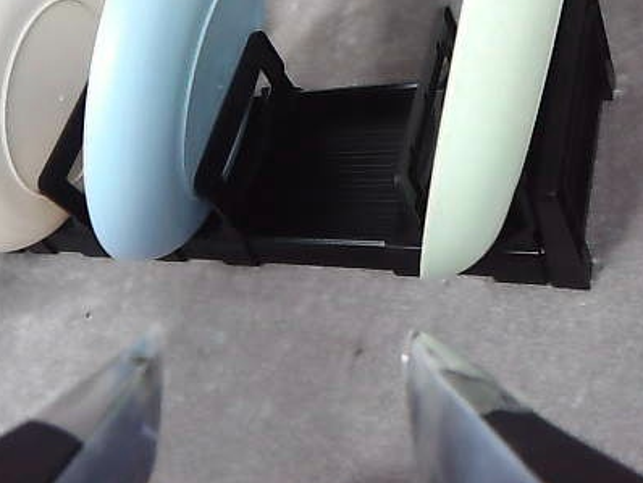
Is point 58,243 nearer to the point the photo was taken from than point 407,302? (yes/no) -> no
Is point 296,223 nearer to the point the photo was taken from than point 362,388? (yes/no) -> no
Of the two, point 391,172 and point 367,401, which one is farther back? -> point 391,172
What's the range from the camera to point 596,146? Measure in mm. Number only. -> 365
Find the distance between point 407,302 and point 367,401. Measure in mm. Number only. -> 53
How much distance lies between point 296,223 and point 596,146, point to point? Measure in mm. Number only. -> 163
